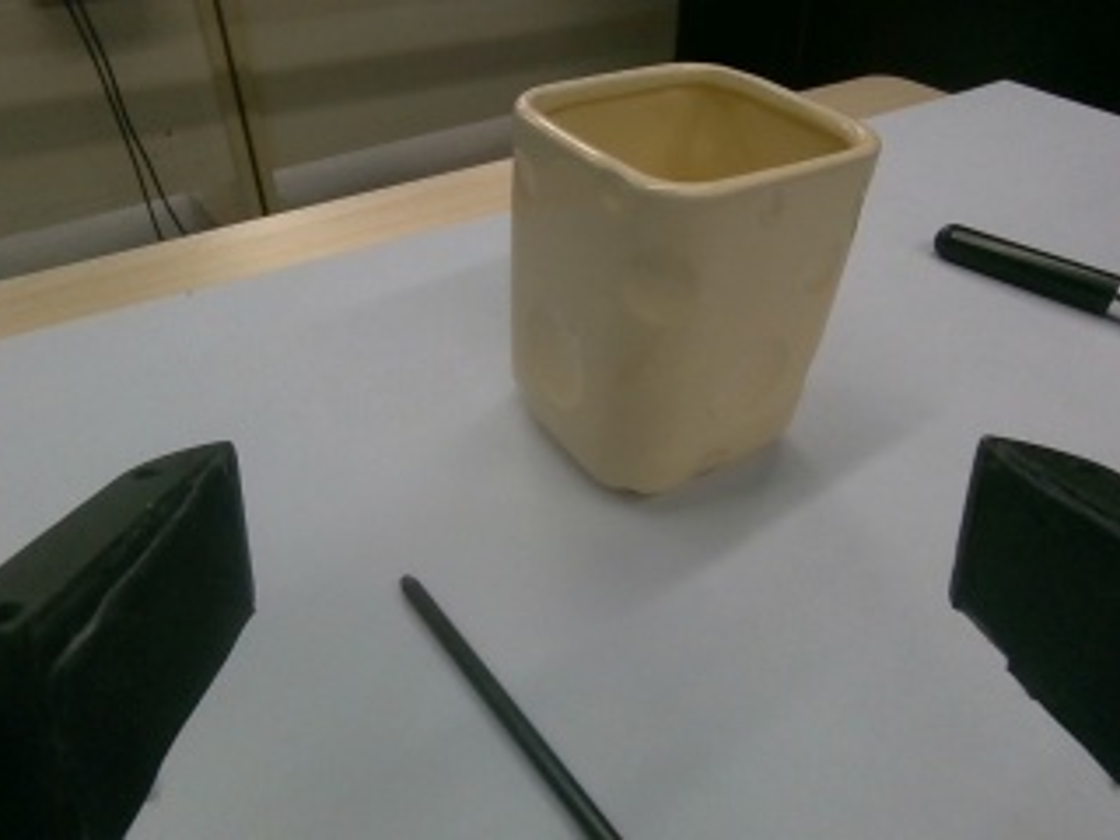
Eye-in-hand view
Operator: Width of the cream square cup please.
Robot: Something like 0.095 meters.
